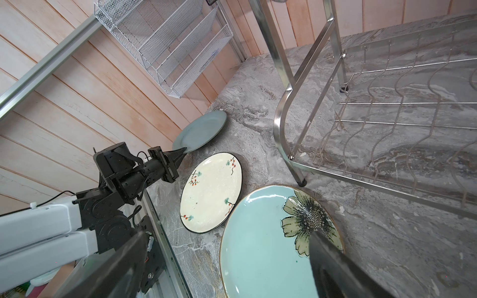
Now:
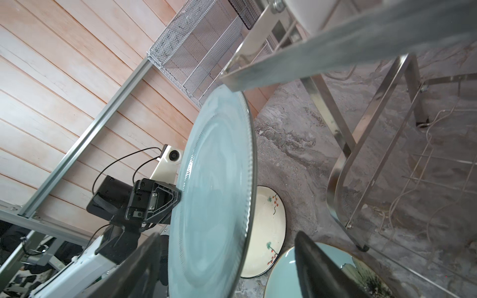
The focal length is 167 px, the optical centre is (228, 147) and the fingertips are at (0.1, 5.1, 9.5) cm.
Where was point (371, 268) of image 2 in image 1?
[307, 193]
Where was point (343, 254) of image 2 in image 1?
[288, 189]
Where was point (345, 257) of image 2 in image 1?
[289, 191]
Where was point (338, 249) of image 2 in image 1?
[284, 186]
